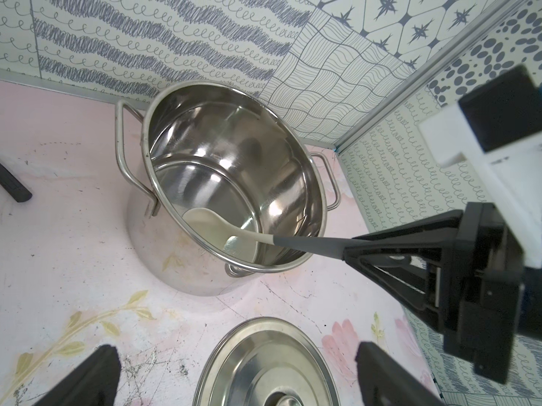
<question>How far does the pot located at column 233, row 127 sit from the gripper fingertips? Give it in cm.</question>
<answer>38.4</answer>
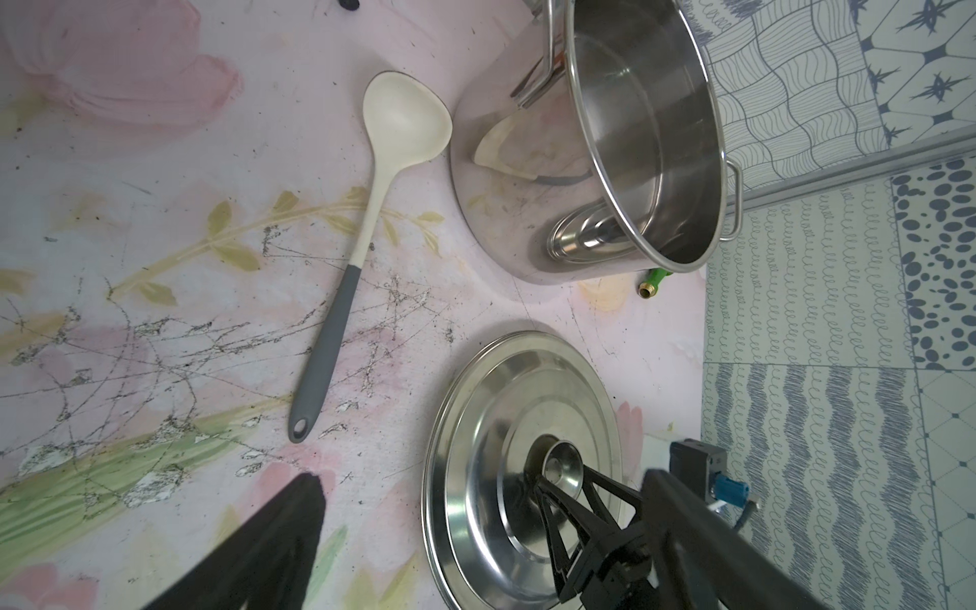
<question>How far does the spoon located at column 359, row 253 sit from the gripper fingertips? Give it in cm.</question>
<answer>23.2</answer>
